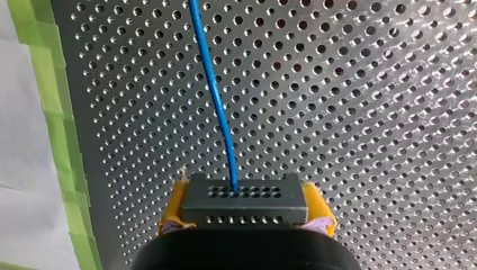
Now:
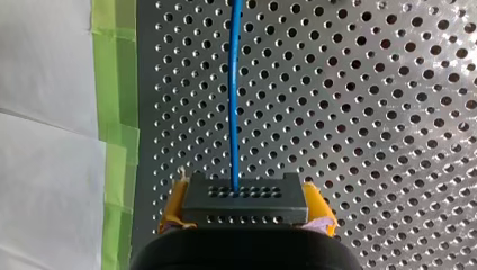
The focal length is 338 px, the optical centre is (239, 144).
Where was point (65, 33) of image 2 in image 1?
out of view
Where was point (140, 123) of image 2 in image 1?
[56, 18]
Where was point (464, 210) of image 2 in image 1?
[388, 75]
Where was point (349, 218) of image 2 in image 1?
[281, 97]
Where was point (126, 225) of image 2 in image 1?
[71, 132]
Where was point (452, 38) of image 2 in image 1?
out of view
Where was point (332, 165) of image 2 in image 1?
[258, 43]
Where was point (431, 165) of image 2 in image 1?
[353, 30]
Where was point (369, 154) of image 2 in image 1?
[292, 25]
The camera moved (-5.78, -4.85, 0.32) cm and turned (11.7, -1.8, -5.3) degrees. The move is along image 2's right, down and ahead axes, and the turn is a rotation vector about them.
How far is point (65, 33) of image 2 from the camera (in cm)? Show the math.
Same point in image 1: out of view, so can't triangulate
Depth by eye ≈ 36.3 cm
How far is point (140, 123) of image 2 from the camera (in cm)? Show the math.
Same point in image 1: (56, 18)
Lens distortion: small
With the camera's turn undone = (56, 18) rotated by (-11.7, 1.8, 5.3) degrees = (88, 79)
Disparity in x = 88 - 140 = -52 px
Pixels from centre = 88 - 239 = -151 px
Depth = (focal length · move right - pixels from centre · move ahead) / disparity = (338 · (-5.78) - (-151) · 0.32) / (-52) = (-1953.64 - (-48.32)) / (-52) = -1905.32 / (-52) = 36.6 cm
